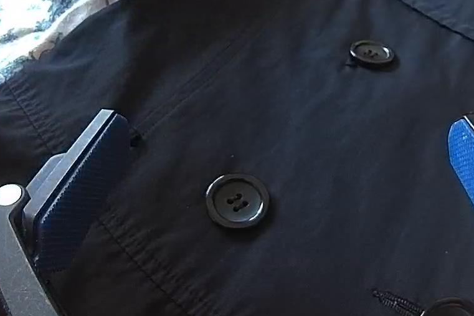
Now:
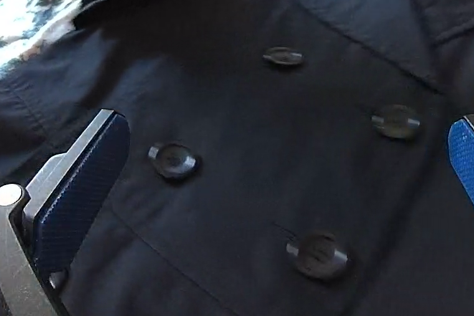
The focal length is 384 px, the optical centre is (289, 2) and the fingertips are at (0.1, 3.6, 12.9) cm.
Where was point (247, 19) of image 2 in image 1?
[315, 5]
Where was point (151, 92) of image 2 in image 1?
[198, 100]
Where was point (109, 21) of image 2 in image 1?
[140, 6]
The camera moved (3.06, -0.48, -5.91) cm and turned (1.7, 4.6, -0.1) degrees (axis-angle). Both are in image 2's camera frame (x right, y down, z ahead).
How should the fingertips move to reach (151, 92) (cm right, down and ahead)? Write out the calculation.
Same point in image 1: (198, 100)
Lens distortion: too large to triangulate
Depth ≈ 22.6 cm
Right of the camera ≈ -8.6 cm
Down from the camera ≈ 5.7 cm
From the fingertips = (right, down, depth) − fingertips = (-8.6, 5.7, 22.6) − (0.1, 3.6, 12.9) = (-8.7, 2.1, 9.7) cm
Between the fingers? no
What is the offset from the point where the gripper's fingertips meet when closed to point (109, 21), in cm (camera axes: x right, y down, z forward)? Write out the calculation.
Same point in image 1: (140, 6)
Lens distortion: too large to triangulate
Depth ≈ 28.3 cm
Right of the camera ≈ -14.3 cm
Down from the camera ≈ 1.5 cm
From the fingertips = (right, down, depth) − fingertips = (-14.3, 1.5, 28.3) − (0.1, 3.6, 12.9) = (-14.4, -2.1, 15.4) cm
Between the fingers? no
